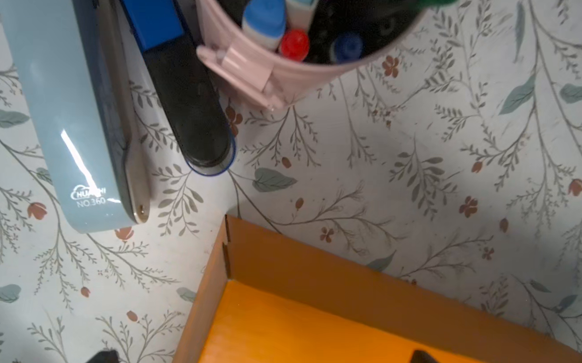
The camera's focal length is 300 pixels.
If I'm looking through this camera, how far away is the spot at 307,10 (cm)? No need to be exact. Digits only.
9

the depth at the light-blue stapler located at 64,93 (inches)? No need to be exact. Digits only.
5

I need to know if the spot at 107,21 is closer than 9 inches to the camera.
yep

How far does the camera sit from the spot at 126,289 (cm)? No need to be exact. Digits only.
20

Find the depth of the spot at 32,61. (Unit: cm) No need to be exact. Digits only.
13

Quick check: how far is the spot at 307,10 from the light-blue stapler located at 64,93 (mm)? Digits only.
121

